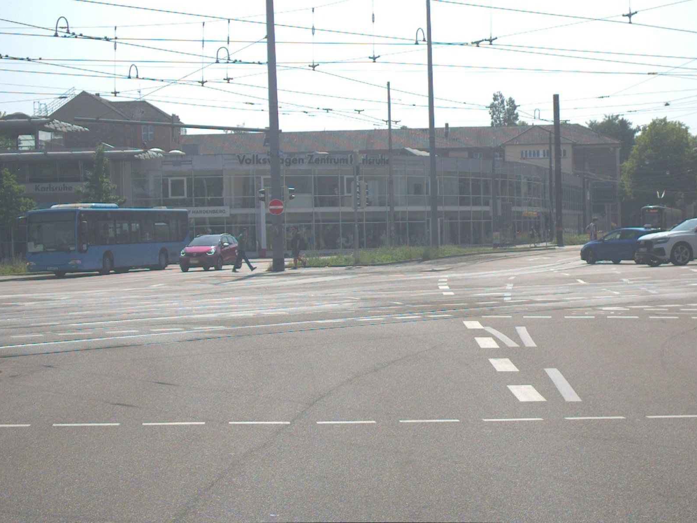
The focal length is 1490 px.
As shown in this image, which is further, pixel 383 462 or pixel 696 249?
pixel 696 249

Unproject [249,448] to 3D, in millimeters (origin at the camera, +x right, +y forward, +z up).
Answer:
(-716, 10848, -1349)

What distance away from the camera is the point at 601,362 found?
702 inches

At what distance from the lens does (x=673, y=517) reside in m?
8.11

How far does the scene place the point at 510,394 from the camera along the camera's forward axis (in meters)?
14.5

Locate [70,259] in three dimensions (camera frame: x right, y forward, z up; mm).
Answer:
(-11594, 62407, 78)

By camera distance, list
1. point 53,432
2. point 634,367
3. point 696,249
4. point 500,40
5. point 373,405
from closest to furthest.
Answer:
1. point 53,432
2. point 373,405
3. point 634,367
4. point 500,40
5. point 696,249

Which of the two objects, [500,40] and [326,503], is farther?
[500,40]

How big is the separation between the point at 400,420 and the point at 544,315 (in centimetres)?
1293

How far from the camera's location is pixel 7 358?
18558 millimetres

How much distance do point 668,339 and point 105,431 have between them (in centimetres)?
1092

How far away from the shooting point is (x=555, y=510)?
332 inches

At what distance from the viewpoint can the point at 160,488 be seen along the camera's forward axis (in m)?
9.07

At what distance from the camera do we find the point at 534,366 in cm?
1730

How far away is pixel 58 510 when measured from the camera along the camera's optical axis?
27.6ft

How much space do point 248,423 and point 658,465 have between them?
3.67m

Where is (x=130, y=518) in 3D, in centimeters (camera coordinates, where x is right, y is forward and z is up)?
(-118, 808, -138)

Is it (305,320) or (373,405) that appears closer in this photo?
(373,405)

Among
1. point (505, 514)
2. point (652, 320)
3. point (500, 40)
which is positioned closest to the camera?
point (505, 514)

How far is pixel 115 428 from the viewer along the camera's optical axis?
1194 cm

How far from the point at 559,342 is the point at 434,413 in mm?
7550

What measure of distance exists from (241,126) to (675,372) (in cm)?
4188

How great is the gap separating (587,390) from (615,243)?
45.0 m
